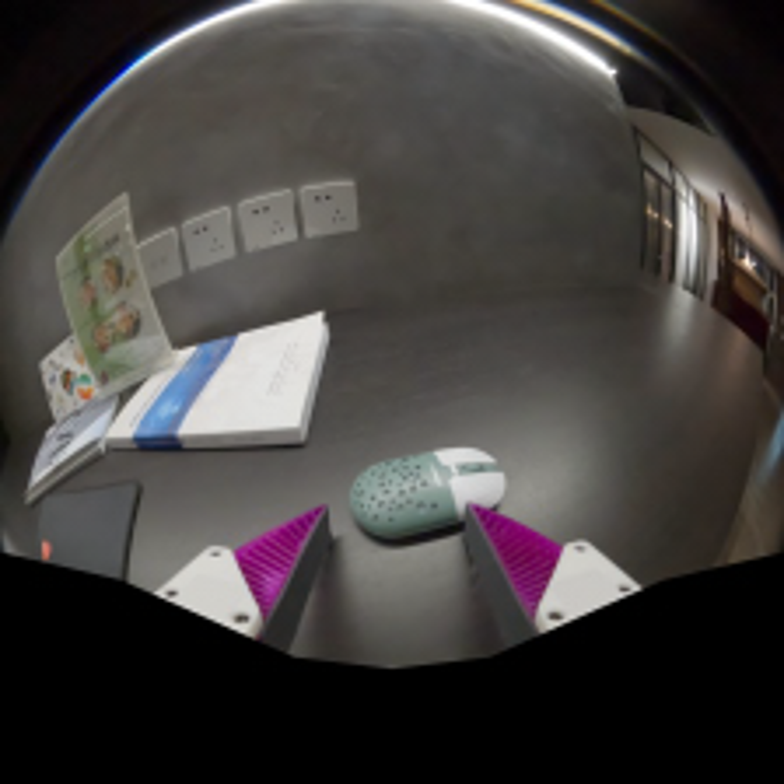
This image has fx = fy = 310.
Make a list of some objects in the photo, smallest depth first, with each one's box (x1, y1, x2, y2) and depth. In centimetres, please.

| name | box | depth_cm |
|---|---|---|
| white wall socket | [154, 546, 262, 637] | 7.0 |
| green and white mouse | [350, 448, 508, 539] | 19.0 |
| white book | [105, 312, 329, 448] | 31.3 |
| white wall socket | [140, 228, 186, 287] | 35.6 |
| white wall socket | [182, 206, 238, 270] | 37.9 |
| white wall socket | [238, 189, 298, 252] | 39.8 |
| white wall socket | [301, 182, 360, 238] | 41.9 |

